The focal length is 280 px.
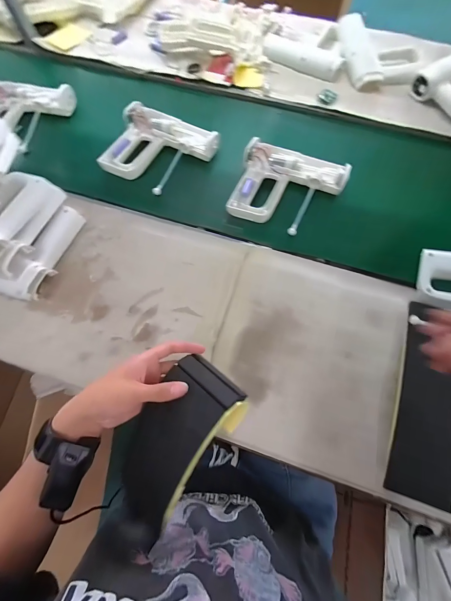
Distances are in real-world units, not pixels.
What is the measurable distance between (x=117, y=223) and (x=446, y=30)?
2.169 metres

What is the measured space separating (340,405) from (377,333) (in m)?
0.137

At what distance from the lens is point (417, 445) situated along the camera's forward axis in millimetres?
463

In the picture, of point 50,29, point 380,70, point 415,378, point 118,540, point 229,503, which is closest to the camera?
point 118,540

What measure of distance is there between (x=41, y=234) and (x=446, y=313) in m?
0.607

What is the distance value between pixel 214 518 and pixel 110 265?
0.448 m

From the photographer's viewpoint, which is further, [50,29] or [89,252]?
[50,29]

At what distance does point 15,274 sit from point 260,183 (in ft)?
1.575

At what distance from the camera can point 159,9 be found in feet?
2.702

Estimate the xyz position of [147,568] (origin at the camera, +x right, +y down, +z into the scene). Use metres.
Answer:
(-0.083, 0.283, 0.294)

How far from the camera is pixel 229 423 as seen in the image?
0.358m

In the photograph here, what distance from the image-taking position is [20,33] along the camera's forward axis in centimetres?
77.0

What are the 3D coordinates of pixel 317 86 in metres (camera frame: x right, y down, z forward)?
(0.226, -0.524, 0.682)

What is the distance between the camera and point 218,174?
632mm

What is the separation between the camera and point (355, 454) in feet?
1.343

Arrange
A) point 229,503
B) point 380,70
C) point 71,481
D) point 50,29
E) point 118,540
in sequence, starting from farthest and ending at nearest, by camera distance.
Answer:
point 50,29 > point 380,70 > point 229,503 > point 118,540 > point 71,481

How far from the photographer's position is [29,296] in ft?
1.591

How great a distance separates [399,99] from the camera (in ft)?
2.227

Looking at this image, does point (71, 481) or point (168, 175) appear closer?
point (71, 481)

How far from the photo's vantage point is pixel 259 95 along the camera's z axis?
69.0cm

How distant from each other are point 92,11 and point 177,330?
0.991 m

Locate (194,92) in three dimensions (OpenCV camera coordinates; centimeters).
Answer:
(-7.9, -53.0, 71.1)

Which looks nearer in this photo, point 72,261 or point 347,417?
point 347,417
